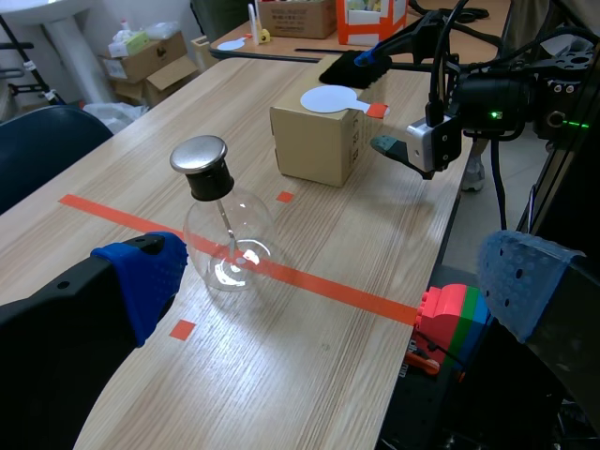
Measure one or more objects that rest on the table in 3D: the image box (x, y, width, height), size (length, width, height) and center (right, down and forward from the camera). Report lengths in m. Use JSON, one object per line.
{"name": "clear glass bottle", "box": [171, 136, 106, 155], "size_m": [0.078, 0.061, 0.154], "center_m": [-0.073, 0.001, 0.359]}

